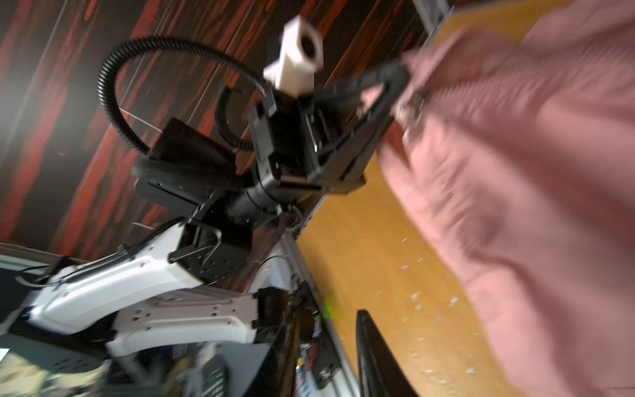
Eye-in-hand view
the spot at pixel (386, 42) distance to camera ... 61.6 centimetres.
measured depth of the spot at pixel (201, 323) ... 34.0 centimetres.
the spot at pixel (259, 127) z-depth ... 15.6 centimetres.
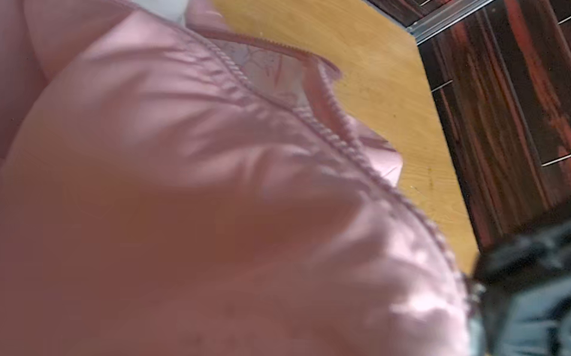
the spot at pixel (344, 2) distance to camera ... 64.2 centimetres.
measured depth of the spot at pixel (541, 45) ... 68.7 centimetres.
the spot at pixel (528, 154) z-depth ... 70.0 centimetres.
